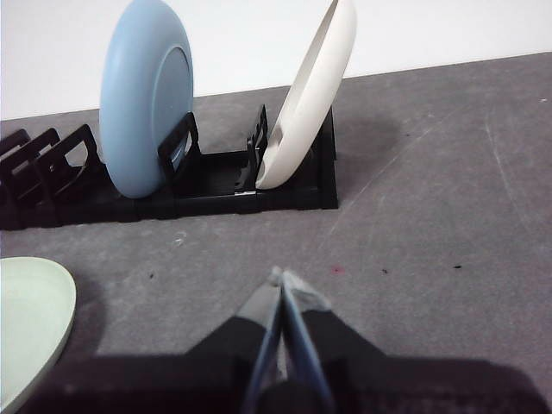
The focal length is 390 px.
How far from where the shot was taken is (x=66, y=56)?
2.401 ft

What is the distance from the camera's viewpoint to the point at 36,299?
0.317 meters

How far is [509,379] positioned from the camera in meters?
0.055

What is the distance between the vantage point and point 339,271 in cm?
30.6

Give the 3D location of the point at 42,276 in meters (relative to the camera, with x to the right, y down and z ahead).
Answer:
(-0.200, 0.059, 0.326)

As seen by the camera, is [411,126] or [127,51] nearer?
[127,51]

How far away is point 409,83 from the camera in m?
0.645

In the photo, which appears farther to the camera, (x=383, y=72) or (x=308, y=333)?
(x=383, y=72)

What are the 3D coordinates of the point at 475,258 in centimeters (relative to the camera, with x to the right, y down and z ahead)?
(14.5, 4.0, 29.4)

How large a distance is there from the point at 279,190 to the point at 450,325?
0.194 meters

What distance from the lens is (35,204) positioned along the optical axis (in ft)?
1.421

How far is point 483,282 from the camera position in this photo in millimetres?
274

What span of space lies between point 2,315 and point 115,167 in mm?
148

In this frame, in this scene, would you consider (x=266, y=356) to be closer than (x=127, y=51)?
Yes

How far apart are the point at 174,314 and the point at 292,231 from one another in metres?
0.126

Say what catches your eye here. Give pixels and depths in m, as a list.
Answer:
- plate rack (208, 185): 0.446 m
- blue plate (145, 94): 0.328 m
- green plate (30, 328): 0.296 m

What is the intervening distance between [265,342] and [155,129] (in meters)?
0.310

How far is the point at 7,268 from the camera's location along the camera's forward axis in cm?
33.8
